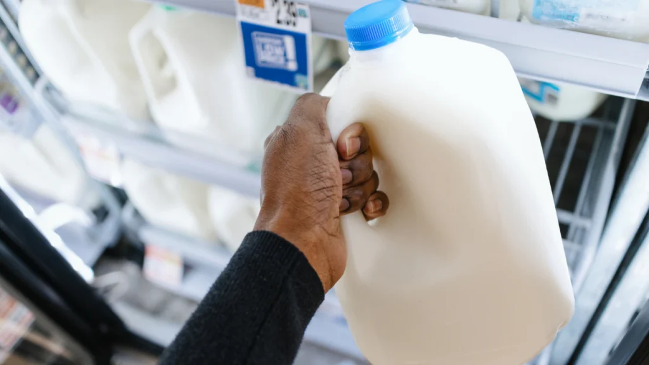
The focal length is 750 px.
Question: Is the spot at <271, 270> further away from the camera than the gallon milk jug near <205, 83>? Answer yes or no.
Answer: no

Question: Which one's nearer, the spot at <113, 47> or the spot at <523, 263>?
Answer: spot at <523, 263>

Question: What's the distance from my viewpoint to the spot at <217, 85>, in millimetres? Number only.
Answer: 871

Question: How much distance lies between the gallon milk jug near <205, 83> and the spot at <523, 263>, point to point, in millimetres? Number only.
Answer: 421

